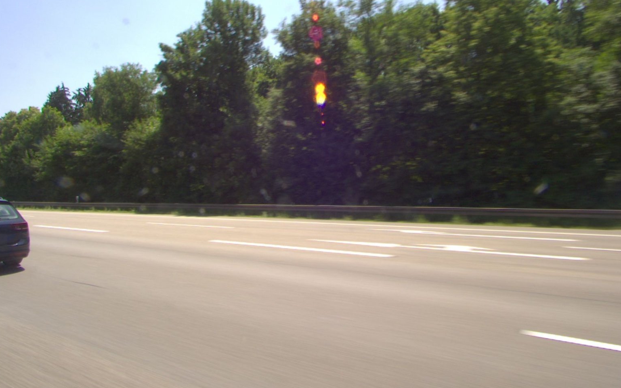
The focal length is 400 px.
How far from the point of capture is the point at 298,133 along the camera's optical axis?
3191 centimetres

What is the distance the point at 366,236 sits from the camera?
43.3 feet

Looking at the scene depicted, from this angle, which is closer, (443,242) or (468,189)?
(443,242)

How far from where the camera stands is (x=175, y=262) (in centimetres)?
865

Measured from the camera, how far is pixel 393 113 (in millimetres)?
24434

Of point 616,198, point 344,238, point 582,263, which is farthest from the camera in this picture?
point 616,198

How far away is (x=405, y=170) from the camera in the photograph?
2488 centimetres

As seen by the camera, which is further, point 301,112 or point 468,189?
point 301,112

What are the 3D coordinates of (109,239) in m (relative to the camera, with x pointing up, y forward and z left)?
(-1.39, 12.92, 6.40)

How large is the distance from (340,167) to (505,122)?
34.3 feet

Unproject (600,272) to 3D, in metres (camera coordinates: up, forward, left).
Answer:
(-1.39, 7.16, -5.35)

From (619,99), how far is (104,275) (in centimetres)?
2380

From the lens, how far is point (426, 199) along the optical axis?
24541mm

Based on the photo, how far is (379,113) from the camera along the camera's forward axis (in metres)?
27.4

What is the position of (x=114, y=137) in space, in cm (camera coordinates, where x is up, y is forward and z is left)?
(588, 4372, 2124)

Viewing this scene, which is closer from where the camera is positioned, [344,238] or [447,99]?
[344,238]

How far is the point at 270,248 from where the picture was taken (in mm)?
10632

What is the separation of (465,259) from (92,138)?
4450 centimetres

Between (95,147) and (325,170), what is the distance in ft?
90.9

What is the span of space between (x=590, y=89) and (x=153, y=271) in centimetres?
2293

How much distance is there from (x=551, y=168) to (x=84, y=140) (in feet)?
143

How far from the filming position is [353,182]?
27206 mm

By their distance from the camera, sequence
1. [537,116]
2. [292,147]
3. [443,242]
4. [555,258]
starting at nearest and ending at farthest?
[555,258]
[443,242]
[537,116]
[292,147]
